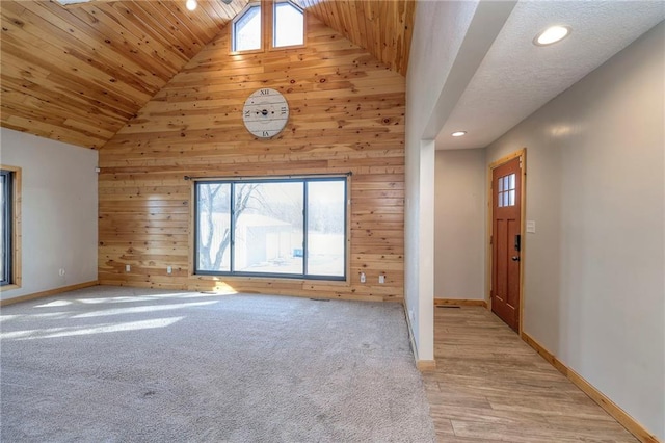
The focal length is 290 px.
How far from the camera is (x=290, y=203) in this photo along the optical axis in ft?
15.8

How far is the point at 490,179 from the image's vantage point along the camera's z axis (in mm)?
4031

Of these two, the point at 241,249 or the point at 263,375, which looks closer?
the point at 263,375

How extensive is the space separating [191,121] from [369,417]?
5.08 m

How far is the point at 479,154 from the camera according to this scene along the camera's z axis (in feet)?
13.9

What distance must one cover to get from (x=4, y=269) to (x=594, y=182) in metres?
7.19

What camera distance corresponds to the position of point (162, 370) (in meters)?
2.38

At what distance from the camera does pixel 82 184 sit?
518cm

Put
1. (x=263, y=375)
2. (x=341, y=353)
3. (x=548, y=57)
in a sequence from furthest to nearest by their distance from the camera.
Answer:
(x=341, y=353) > (x=263, y=375) > (x=548, y=57)

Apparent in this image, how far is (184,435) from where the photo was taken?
5.48 ft

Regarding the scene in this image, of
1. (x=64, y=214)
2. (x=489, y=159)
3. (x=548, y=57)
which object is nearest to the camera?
(x=548, y=57)

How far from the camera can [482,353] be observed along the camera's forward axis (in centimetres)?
276

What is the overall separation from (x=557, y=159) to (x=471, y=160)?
171cm

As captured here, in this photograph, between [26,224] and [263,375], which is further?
[26,224]

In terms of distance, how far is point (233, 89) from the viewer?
4871 millimetres

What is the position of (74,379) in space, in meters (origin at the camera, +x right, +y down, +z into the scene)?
(-2.00, 1.22, 2.26)

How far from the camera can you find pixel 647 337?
1.68 meters

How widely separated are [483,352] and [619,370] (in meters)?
1.05

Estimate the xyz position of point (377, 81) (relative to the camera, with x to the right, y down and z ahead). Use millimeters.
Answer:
(685, -2119, 4422)

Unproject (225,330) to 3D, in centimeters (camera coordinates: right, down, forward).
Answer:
(-119, 122, 326)

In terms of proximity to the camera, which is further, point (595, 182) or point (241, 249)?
point (241, 249)

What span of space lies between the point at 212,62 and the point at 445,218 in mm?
4594

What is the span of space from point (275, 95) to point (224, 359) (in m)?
3.88
